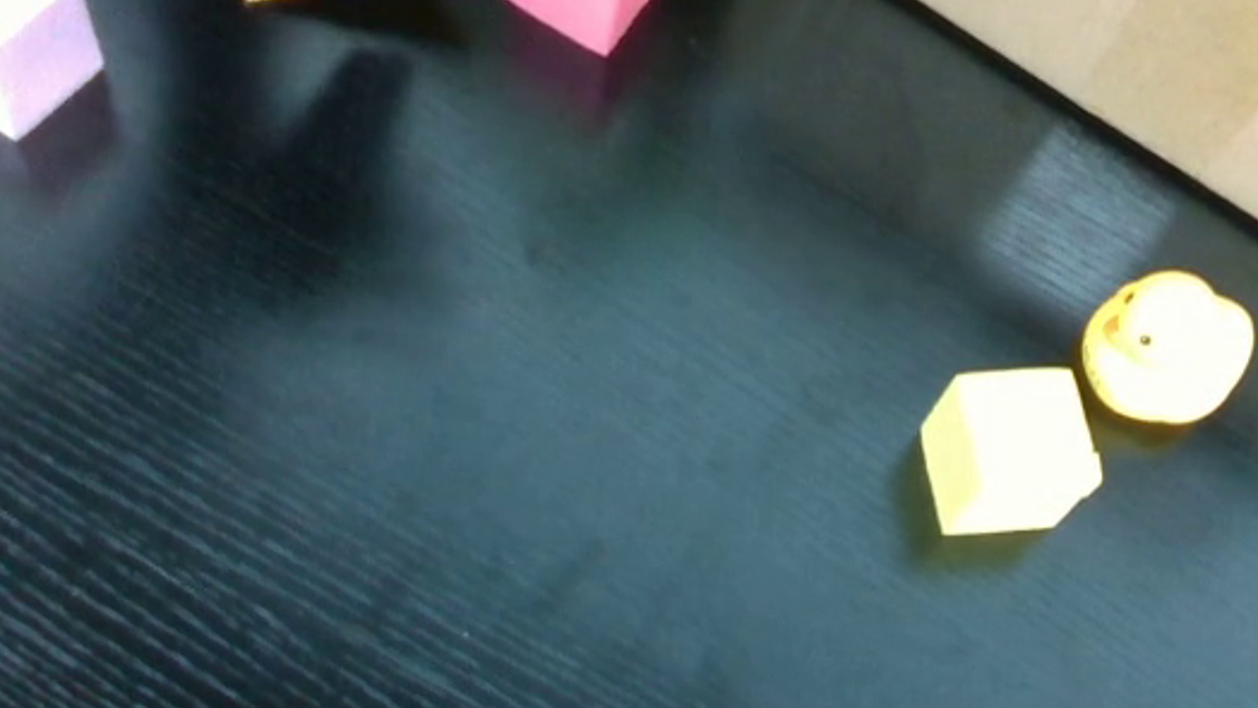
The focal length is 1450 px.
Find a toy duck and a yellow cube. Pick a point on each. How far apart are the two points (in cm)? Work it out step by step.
Toy duck: pixel (1165, 346), depth ≈ 43.6 cm
Yellow cube: pixel (1011, 459), depth ≈ 40.5 cm
Gap across the image ≈ 6.2 cm
Depth gap = 43.6 − 40.5 = 3.1 cm
Total distance = √(gap across the image² + depth gap²) = √(6.2² + 3.1²) = 6.9 cm
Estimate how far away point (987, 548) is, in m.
0.43
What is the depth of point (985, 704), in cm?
41.6
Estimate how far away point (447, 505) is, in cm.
40.1
